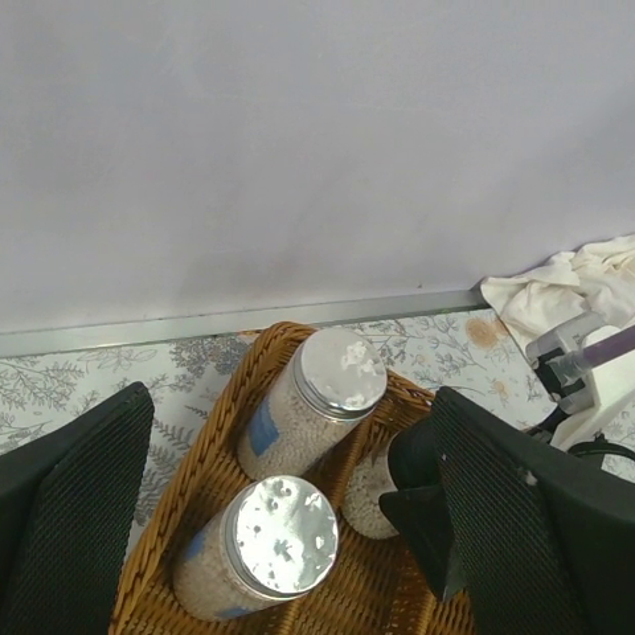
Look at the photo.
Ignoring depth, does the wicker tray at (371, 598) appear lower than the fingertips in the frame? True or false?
True.

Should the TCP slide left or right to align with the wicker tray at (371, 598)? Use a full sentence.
To bring the tool in line with the wicker tray at (371, 598), nudge it right.

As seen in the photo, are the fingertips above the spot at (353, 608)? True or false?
True.

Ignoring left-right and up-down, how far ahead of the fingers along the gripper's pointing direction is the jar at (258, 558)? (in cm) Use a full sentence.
In the pointing direction, the distance still to close between the jaws and the jar at (258, 558) is 0.5 cm.

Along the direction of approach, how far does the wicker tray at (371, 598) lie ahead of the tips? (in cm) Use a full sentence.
The gripper's remaining advance to be level with the wicker tray at (371, 598) is 3.4 cm.

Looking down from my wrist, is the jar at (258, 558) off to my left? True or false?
true

